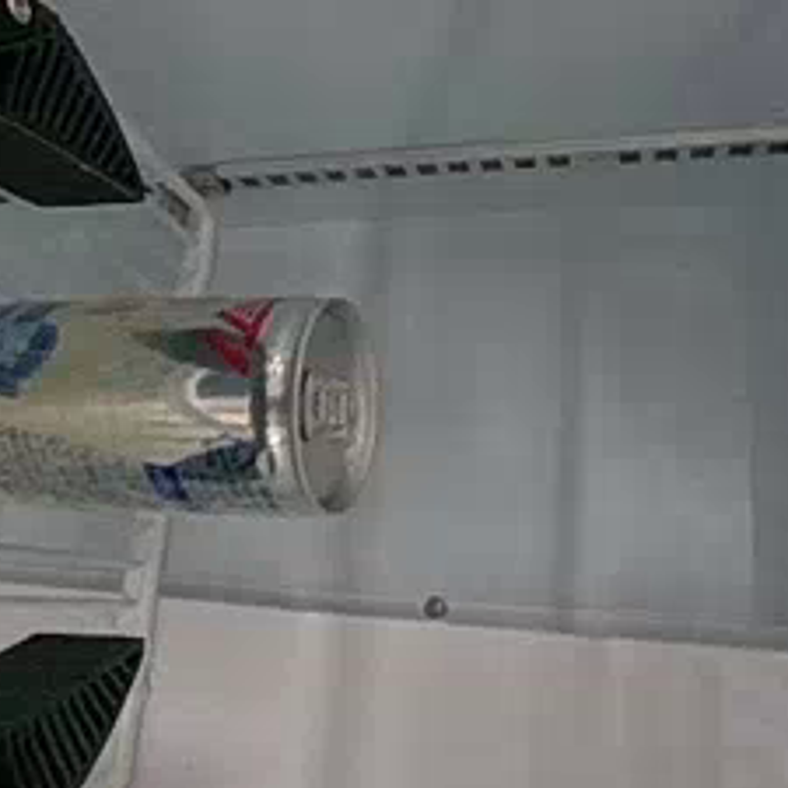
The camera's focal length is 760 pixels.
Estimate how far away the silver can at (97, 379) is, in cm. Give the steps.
Real size ≈ 4.8 cm
Edges: (95, 501), (100, 298)
Size in the image = √((100 - 95)² + (501 - 298)²) = 203 px
Distance from the camera = focal length · real size / size in the image = 760 · 4.8 / 203 = 18.0 cm
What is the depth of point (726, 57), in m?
0.253
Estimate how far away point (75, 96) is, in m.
0.139
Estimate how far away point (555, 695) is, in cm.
28.5
